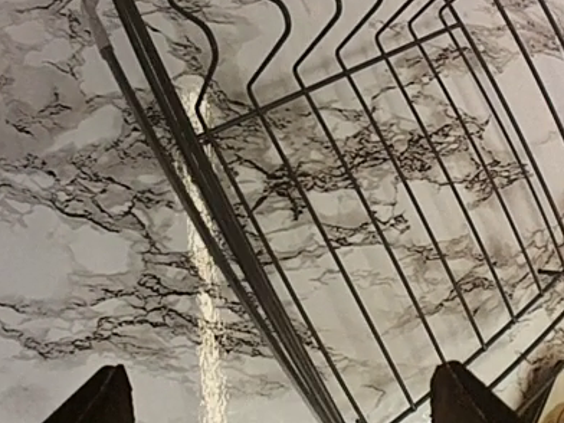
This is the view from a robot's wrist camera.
Should the robot shift its gripper right or left to close the space between the gripper and the rack at (330, 35)? Format: JSON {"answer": "right"}
Retreating from the rack at (330, 35): gripper down or up in the image? Format: JSON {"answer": "down"}
Along the gripper's pointing axis, does a displacement of 0.6 meters leave the fingertips short of the plane level with the rack at (330, 35)? Format: JSON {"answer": false}
